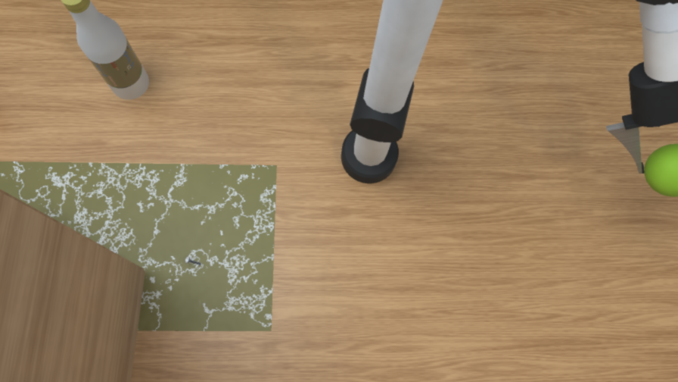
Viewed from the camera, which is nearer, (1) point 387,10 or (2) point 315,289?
(1) point 387,10

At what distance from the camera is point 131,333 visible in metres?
0.792

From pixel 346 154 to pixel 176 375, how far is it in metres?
0.394

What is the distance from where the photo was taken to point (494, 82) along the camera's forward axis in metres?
0.952

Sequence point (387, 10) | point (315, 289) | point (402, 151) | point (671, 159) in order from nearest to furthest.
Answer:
1. point (387, 10)
2. point (671, 159)
3. point (315, 289)
4. point (402, 151)

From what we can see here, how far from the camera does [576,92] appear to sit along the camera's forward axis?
95.3 centimetres

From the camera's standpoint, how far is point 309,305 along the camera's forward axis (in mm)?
839

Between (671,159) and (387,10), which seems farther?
(671,159)

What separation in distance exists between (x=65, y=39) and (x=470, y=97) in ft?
2.179

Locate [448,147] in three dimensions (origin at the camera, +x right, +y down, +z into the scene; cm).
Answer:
(17.3, -6.9, 91.7)

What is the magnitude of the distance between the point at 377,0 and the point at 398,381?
0.616 m

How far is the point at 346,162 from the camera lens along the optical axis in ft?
2.849

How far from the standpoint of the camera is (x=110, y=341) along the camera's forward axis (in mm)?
712

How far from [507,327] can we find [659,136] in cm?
40.5

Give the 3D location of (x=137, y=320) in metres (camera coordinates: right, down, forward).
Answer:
(-0.283, 0.182, 0.816)

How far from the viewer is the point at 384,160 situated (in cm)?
86.9

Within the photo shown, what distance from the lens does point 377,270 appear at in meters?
0.857
